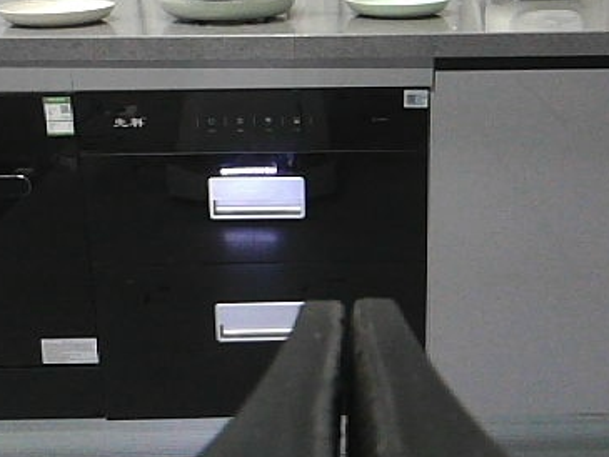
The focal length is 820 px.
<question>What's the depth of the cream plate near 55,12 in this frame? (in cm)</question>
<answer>about 136.7 cm</answer>
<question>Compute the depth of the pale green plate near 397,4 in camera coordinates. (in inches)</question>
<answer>about 56.3 in</answer>
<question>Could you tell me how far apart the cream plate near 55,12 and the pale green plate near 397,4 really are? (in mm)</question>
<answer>about 578 mm</answer>
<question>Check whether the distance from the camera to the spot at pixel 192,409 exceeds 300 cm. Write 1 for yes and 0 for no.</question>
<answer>0</answer>
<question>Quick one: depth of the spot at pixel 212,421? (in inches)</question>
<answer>about 61.9 in</answer>
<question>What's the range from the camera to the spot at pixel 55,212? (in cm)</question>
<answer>about 141.8 cm</answer>
